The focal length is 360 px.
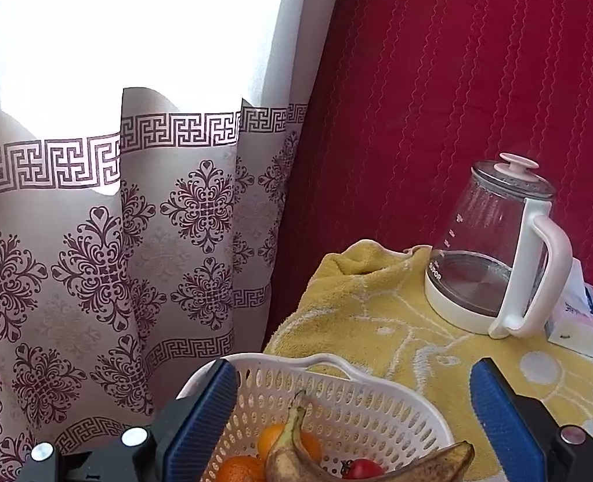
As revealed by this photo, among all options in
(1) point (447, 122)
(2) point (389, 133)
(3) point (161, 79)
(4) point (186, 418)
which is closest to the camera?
(4) point (186, 418)

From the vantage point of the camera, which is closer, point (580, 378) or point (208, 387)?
point (208, 387)

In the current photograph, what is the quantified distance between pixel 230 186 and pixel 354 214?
0.414 m

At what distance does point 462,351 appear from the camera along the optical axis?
1.130ft

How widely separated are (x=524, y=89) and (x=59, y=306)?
0.965 metres

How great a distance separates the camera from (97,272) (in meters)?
0.339

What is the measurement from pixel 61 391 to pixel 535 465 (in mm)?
532

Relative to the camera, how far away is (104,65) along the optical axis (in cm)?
26.6

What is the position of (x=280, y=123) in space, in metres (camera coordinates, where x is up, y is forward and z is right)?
(0.232, 0.682, -0.036)

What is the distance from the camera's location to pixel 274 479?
16.3cm

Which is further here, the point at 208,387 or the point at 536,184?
the point at 536,184

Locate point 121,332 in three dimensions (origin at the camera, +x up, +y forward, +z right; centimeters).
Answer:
(-10.2, 37.7, -21.0)

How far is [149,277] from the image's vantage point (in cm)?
54.9

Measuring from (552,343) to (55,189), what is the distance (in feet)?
1.974

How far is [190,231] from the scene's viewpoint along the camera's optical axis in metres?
0.542

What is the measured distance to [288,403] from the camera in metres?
0.228

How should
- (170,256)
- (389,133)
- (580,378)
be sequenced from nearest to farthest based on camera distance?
(580,378), (170,256), (389,133)

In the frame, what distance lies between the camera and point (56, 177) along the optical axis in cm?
29.1

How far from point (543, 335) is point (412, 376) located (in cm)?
23.0

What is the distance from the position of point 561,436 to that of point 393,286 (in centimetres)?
37.5

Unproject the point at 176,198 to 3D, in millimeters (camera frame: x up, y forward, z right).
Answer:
(65, 519, -183)

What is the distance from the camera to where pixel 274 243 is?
80.9 cm

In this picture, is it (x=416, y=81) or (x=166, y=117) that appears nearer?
(x=166, y=117)
